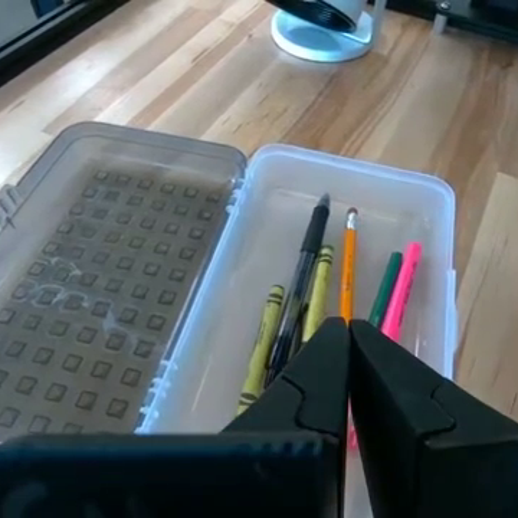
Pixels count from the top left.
The side-to-side move that centers the gripper on the green pencil located at 390,272 is four centimetres right.
Laterally, the yellow pencil located at 266,335 lies away from the gripper tips by three centimetres left.
The along-axis distance from the fingertips to the green pencil located at 390,272 works out to eighteen centimetres.
From the end effector fingertips to the orange pencil located at 346,295 it is seventeen centimetres.
Projected onto the approach axis, the distance from the fingertips to the yellow pencil located at 266,335 comes to fourteen centimetres.
